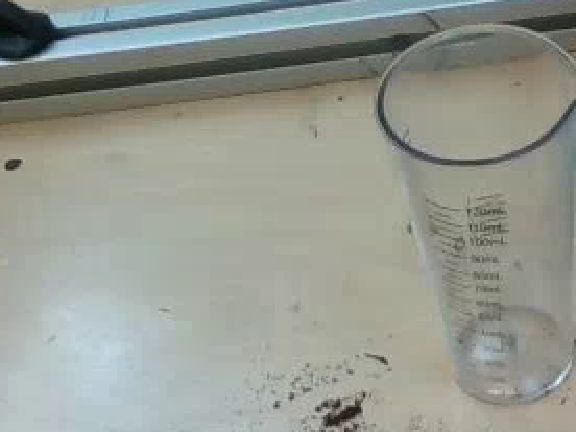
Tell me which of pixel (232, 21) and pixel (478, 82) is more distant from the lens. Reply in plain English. Ranking pixel (232, 21) and pixel (478, 82) by depth, the farther comes out as pixel (232, 21).
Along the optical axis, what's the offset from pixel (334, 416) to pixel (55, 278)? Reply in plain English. The additional distance from the camera to pixel (55, 278), beyond pixel (334, 416), is 2.9 in.
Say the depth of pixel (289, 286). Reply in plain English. From the lens, pixel (289, 286) is about 17.8 in away.
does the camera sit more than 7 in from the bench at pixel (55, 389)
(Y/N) Y
